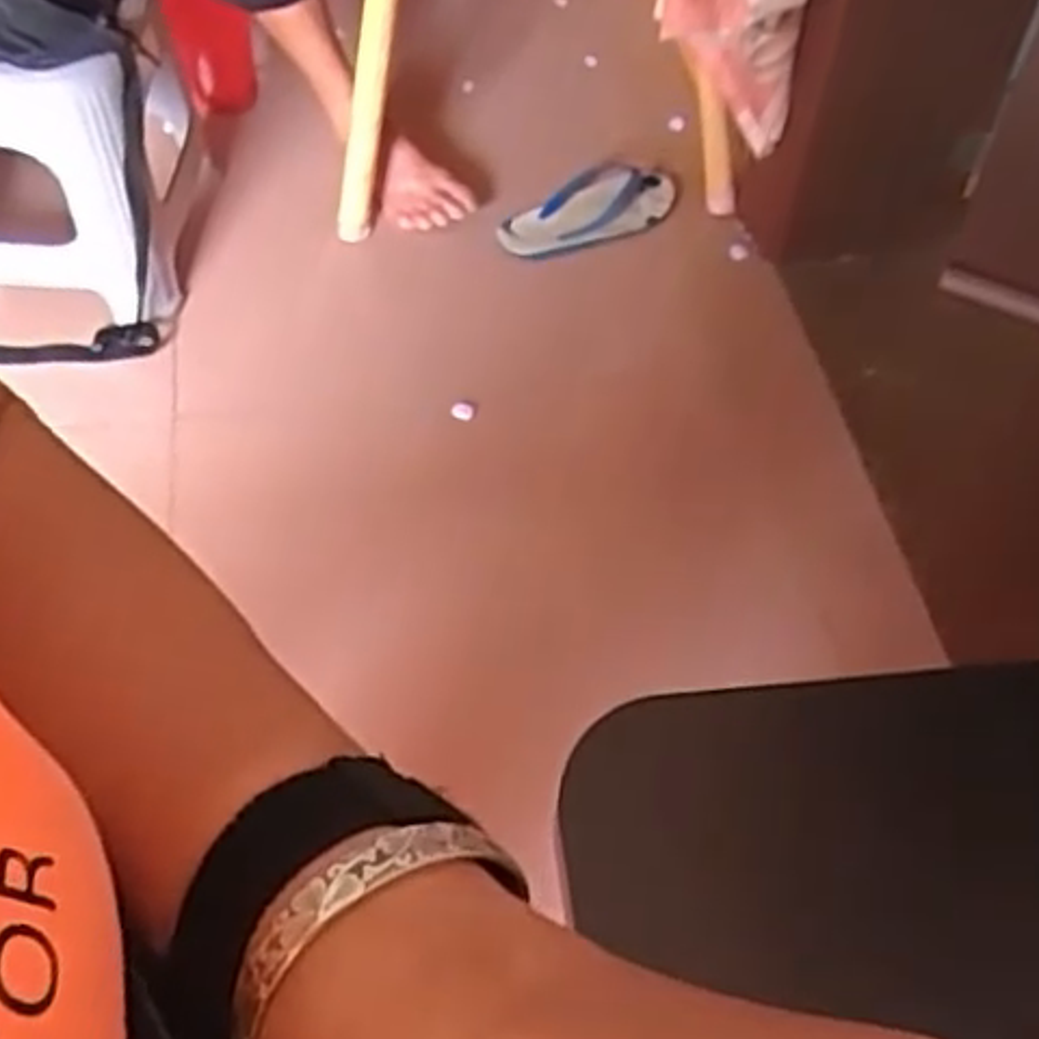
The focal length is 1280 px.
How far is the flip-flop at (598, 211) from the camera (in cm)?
155.1
